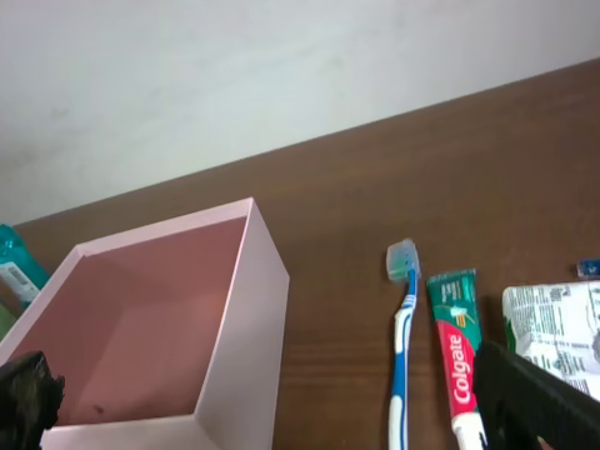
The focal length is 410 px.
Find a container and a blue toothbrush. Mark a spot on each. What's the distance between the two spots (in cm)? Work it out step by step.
Container: pixel (153, 320), depth ≈ 41.1 cm
Blue toothbrush: pixel (403, 255), depth ≈ 32.7 cm
Difference in the image plane ≈ 23.3 cm
Depth difference = 41.1 - 32.7 = 8.4 cm
Straight-line distance = √(difference in the image plane² + depth difference²) = √(23.3² + 8.4²) = 24.8 cm
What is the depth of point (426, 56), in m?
0.525
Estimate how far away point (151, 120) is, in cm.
66.0
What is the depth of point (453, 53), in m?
0.516
